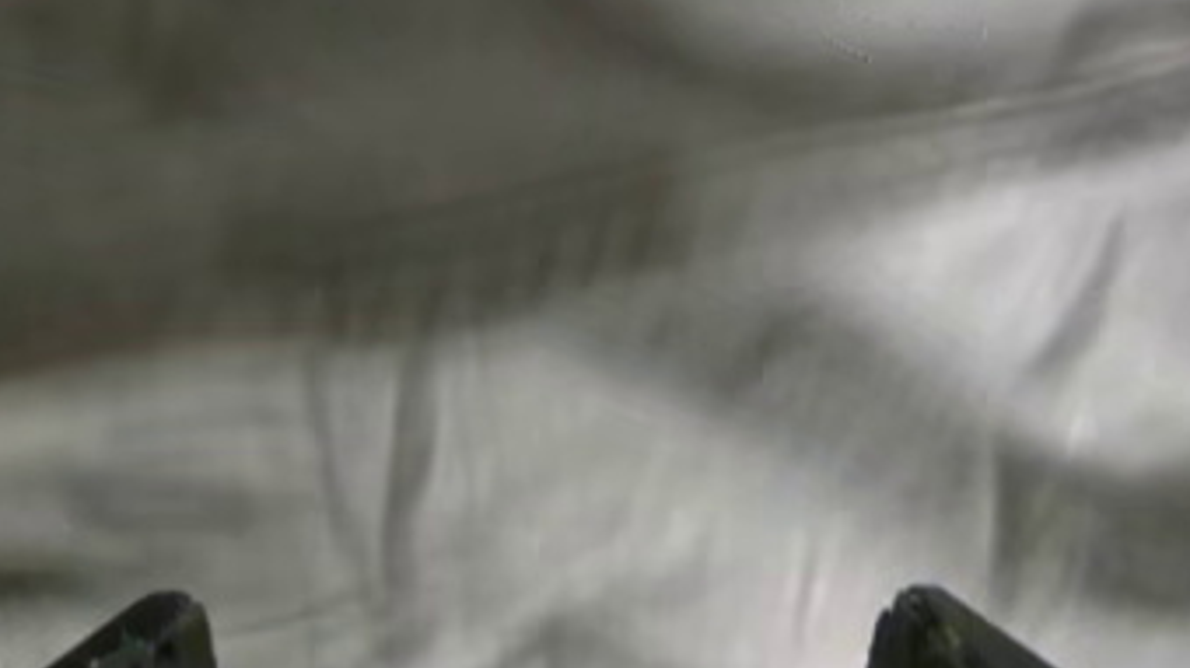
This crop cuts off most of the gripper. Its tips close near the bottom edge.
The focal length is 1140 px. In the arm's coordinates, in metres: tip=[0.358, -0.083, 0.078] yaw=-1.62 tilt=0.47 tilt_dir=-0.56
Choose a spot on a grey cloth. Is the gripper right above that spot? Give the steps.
Grey cloth: at (792, 117)
Where the gripper would land: (407, 432)
Offset right in the picture ~ 0.064 m
Offset up in the picture ~ 0.051 m
Picture right, in the arm's axes = (cos(yaw), sin(yaw)) = (cos(-1.62), sin(-1.62)) = (-0.049, -0.999)
Picture up, in the arm's axes = (-sin(yaw), cos(yaw)) = (0.999, -0.049)
Move = offset right * picture right + offset up * picture up = 0.064 * (-0.049, -0.999) + 0.051 * (0.999, -0.049) = (0.048, -0.066) m
Goal = tip + move = (0.358, -0.083) + (0.048, -0.066) = (0.406, -0.149) m
Distance to move = sqrt(0.048**2 + (-0.066)**2) = 0.082 m
Lined up (within 0.02 m)? 0.082 >= 0.02, so no
